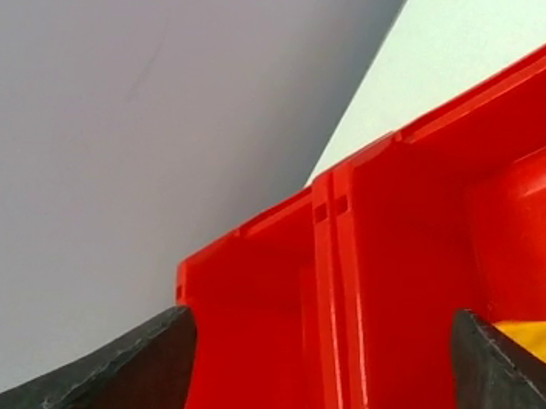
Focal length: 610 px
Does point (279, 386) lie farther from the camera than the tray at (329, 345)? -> yes
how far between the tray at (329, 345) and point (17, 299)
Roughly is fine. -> 258mm
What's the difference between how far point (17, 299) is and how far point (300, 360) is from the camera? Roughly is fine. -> 64mm
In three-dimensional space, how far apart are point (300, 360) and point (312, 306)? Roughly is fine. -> 31mm
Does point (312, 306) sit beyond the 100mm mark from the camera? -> yes
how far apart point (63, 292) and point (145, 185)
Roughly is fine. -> 90mm
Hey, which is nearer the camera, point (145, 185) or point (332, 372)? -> point (332, 372)
